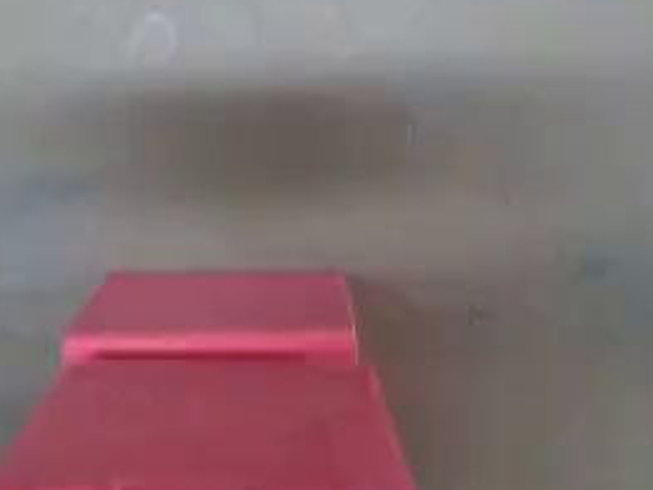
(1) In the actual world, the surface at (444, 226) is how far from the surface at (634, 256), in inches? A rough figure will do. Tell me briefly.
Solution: Around 2 inches.
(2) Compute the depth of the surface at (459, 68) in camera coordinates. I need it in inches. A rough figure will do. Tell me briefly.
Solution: 10 inches.
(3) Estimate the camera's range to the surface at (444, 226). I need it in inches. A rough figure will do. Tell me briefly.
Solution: Roughly 10 inches.
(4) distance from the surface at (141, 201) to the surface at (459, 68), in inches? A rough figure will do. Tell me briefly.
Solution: About 3 inches, straight-line.
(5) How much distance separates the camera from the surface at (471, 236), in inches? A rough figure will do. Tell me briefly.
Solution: About 10 inches.
